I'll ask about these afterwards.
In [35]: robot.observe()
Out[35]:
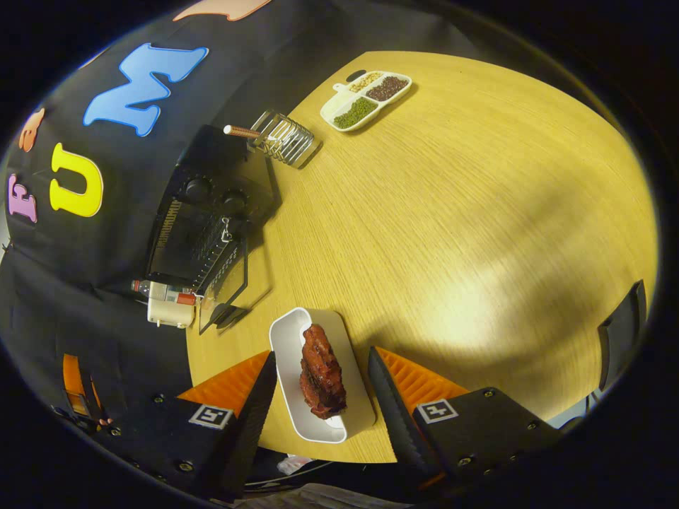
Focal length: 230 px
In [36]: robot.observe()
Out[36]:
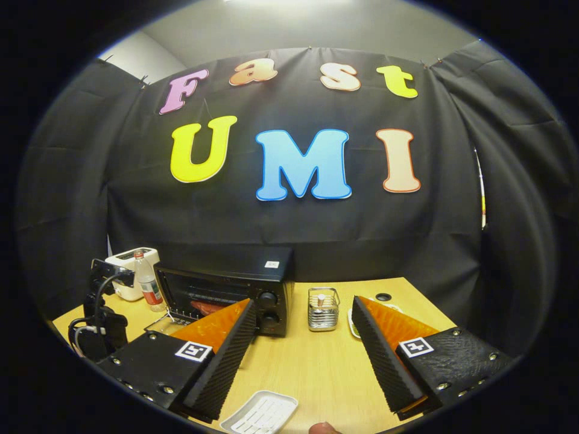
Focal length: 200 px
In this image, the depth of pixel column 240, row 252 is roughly 50.6 centimeters.
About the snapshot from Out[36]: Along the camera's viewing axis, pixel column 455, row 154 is 55.0 centimeters out.
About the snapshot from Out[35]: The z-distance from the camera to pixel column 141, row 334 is 89.7 centimeters.
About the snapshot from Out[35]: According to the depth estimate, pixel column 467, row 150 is 16.7 centimeters from the camera.
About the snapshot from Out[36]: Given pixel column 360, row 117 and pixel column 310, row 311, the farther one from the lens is pixel column 360, row 117.
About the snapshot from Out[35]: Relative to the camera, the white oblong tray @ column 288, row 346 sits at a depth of 21.4 centimeters.
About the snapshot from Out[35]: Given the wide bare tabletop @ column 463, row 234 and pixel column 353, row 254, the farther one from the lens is pixel column 353, row 254.
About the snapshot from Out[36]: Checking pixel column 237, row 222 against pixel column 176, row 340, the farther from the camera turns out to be pixel column 237, row 222.
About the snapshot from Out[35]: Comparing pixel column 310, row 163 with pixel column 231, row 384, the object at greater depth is pixel column 310, row 163.
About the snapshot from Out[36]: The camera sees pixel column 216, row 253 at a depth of 49.6 centimeters.
